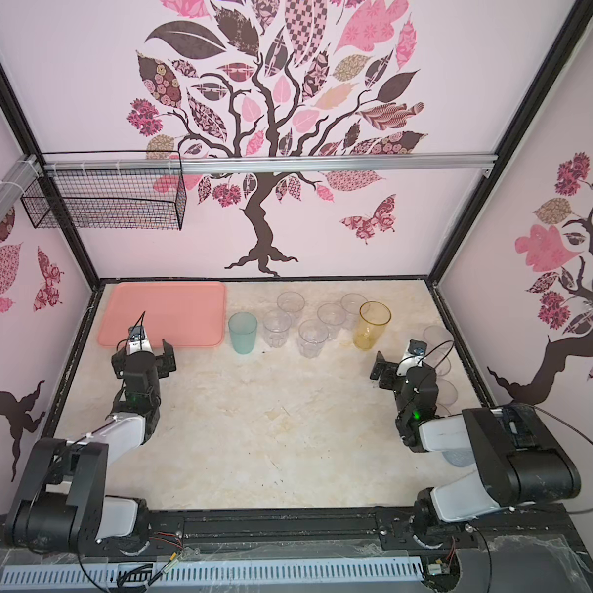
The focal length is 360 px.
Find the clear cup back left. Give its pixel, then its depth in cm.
(289, 303), 111.1 cm
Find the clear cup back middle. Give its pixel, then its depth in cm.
(332, 315), 108.3 cm
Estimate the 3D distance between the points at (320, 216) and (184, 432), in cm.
74.0
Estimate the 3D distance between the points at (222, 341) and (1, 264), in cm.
57.5
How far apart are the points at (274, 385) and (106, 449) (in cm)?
56.8
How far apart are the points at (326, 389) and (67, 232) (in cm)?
87.9
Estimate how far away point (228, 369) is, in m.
1.013
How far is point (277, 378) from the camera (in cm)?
99.8
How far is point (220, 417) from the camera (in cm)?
92.7
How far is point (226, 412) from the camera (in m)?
0.936
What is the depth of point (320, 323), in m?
1.013
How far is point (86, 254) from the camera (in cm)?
115.7
